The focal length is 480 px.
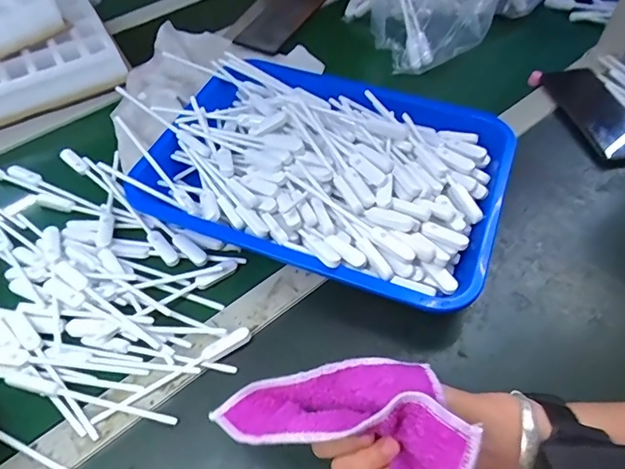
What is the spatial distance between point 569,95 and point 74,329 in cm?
64.7

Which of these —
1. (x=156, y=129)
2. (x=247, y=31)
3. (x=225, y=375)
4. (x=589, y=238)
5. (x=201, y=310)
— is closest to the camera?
(x=225, y=375)

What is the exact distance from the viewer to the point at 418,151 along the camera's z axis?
499 millimetres

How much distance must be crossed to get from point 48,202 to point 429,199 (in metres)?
0.410

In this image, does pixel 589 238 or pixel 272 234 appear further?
pixel 589 238

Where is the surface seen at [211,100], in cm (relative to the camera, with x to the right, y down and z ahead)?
(-12.6, -16.7, 60.0)

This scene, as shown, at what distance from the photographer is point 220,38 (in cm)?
70.3

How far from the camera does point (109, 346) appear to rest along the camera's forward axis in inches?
17.02

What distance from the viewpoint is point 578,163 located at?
556 millimetres

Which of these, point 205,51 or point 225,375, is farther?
point 205,51

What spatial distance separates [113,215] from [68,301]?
11.4 cm

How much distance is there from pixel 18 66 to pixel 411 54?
0.510 meters

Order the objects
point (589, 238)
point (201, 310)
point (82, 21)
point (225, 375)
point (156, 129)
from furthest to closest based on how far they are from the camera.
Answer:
point (82, 21) > point (156, 129) > point (589, 238) > point (201, 310) > point (225, 375)

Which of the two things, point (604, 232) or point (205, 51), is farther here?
point (205, 51)

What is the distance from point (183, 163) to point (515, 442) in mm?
412

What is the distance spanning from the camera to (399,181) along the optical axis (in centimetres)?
46.7

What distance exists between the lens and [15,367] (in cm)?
40.7

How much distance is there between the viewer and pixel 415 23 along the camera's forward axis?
0.674 meters

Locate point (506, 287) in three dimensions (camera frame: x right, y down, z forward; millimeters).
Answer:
(190, 52, 472)

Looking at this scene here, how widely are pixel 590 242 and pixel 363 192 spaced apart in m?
0.268

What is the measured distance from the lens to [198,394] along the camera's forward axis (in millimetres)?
409

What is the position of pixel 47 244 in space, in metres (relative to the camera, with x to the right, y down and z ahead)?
(-0.271, 0.010, 0.493)

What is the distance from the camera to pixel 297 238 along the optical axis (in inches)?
18.13
